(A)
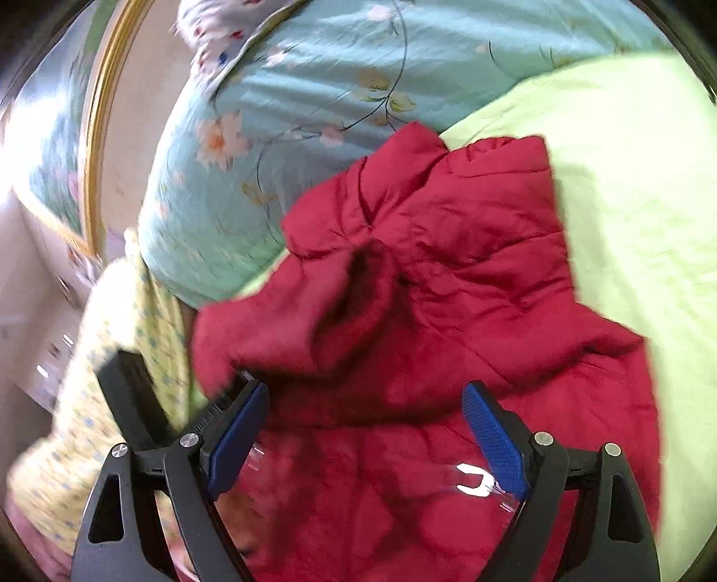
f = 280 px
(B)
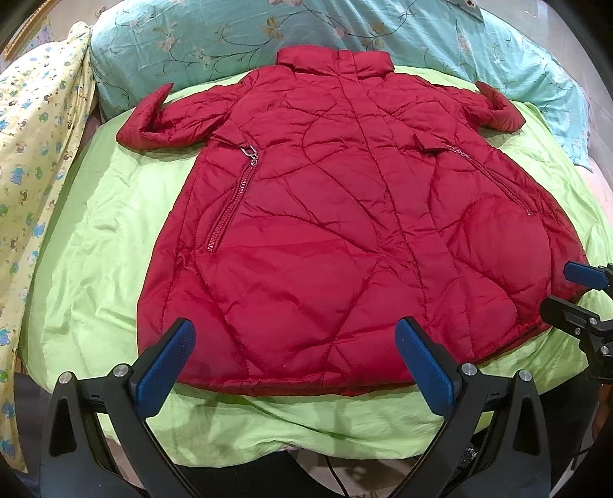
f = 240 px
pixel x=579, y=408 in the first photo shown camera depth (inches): 4
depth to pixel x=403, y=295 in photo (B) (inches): 7
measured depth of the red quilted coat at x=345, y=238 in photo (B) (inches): 8
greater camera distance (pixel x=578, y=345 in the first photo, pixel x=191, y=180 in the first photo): pixel x=191, y=180 in the first photo
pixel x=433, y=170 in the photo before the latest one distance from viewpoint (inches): 11
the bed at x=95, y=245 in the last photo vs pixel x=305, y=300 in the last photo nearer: pixel x=305, y=300 in the last photo
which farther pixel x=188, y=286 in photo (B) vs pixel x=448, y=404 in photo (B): pixel x=188, y=286 in photo (B)
